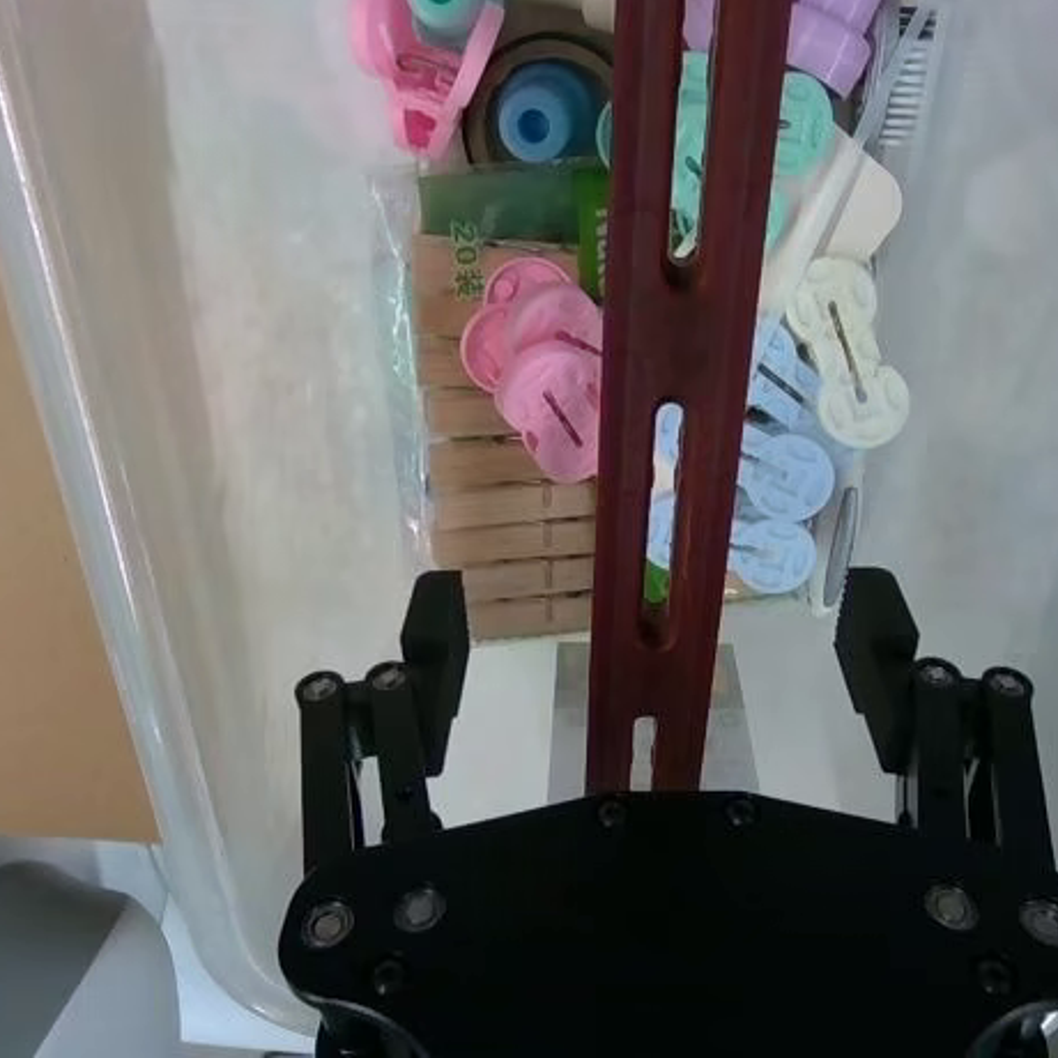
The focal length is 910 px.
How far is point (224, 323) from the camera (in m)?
0.288
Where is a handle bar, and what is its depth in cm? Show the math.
Pixel: (675, 297)
Edges: (602, 370), (747, 375)
Apparent size = √((747 − 602)² + (375 − 370)²) = 145 px
Actual size ≈ 2.1 cm
Depth = focal length × actual size ÷ apparent size = 910 × 2.1 ÷ 145 = 13.2 cm
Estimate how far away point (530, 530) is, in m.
0.295
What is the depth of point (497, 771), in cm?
36.3
